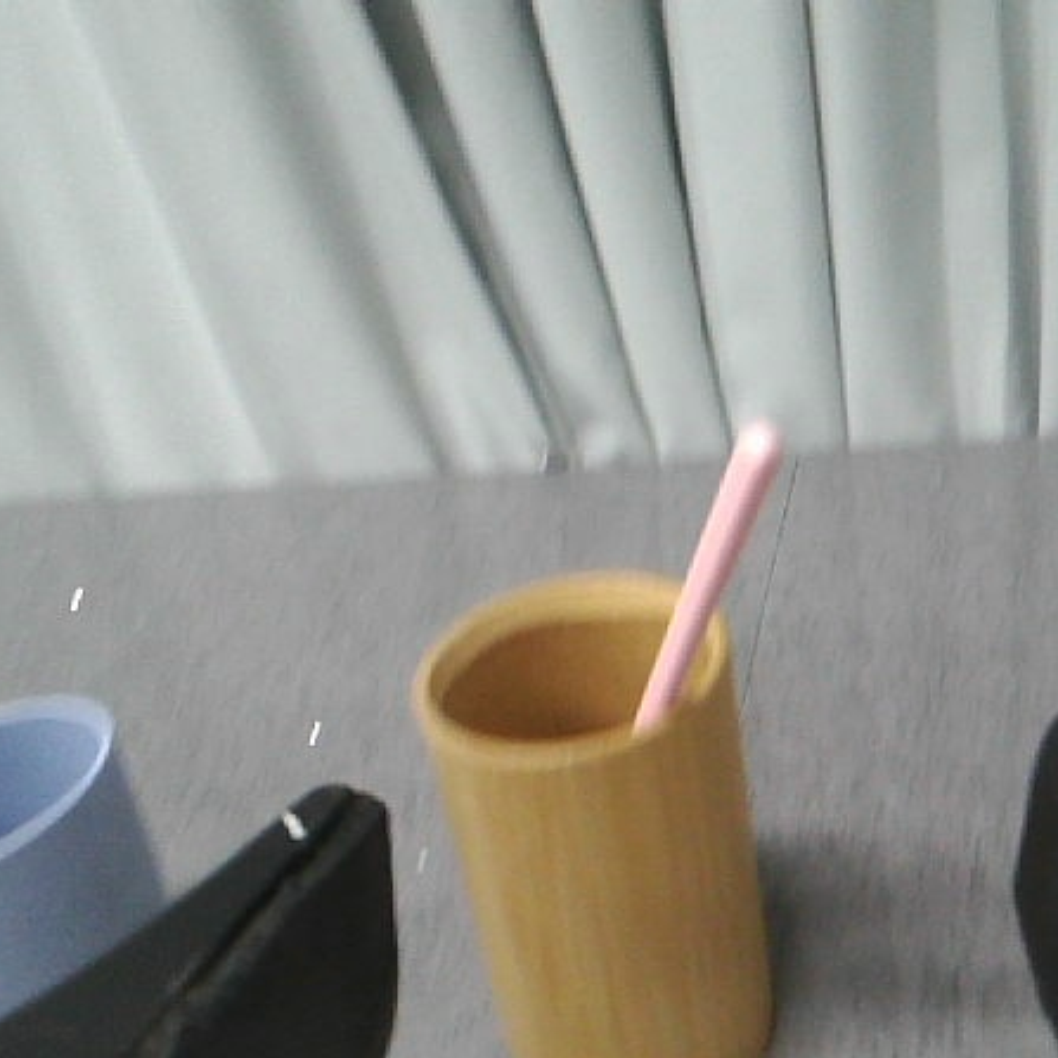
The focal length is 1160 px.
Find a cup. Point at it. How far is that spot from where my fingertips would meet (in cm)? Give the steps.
Where the fingertips would meet: pixel (704, 860), depth ≈ 11.7 cm
Cup: pixel (604, 841), depth ≈ 27.7 cm
Forward = object depth − fingertip depth = 27.7 − 11.7 = 16.0 cm
Right of the fingertips ≈ -1.9 cm
Down from the fingertips ≈ 4.0 cm
Distance = √(forward² + right² + down²) = √(16.0² + (-1.9)² + 4.0²) = 16.6 cm
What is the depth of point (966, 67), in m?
0.603
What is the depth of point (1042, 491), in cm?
61.7
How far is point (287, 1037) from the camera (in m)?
0.091
